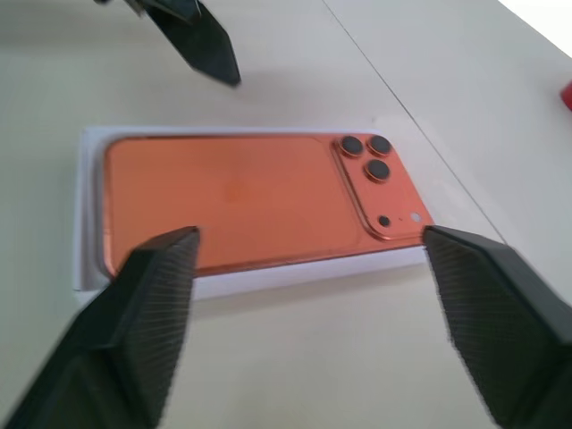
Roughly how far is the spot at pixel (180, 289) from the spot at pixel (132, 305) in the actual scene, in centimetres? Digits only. 2
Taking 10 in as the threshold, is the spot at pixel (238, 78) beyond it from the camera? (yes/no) No.
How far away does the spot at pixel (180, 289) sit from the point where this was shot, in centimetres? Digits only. 8
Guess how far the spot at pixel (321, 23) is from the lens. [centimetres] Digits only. 38
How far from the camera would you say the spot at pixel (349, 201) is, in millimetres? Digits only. 186
